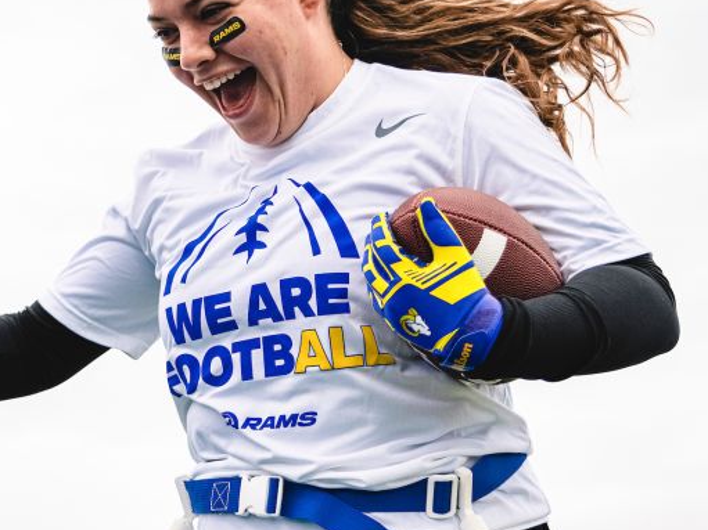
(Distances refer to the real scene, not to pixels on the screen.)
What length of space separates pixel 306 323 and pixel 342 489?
302 millimetres

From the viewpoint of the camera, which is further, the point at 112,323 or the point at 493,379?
the point at 112,323

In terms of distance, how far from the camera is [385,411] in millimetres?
2939

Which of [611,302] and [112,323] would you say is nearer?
[611,302]

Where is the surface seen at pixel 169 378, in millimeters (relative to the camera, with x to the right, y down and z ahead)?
(-361, 223, 3222)

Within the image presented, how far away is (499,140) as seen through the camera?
10.3 ft

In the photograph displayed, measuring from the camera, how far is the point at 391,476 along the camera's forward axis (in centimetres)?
289

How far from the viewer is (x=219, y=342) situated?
3.07 metres

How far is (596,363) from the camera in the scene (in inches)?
112

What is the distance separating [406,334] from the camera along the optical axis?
280cm

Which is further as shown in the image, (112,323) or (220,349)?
(112,323)

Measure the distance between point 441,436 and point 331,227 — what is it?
0.43m

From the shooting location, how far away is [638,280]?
295cm

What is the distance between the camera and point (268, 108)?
3.22 metres

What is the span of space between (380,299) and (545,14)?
45.2 inches

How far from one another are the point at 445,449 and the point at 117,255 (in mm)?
980

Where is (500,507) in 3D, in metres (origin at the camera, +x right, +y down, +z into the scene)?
(0.27, 0.44, 3.02)

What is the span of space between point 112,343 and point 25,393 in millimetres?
231

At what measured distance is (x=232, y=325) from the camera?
9.96 ft

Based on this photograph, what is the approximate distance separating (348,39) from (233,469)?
1079 millimetres

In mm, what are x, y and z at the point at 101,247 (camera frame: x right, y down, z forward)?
(-552, -40, 3598)
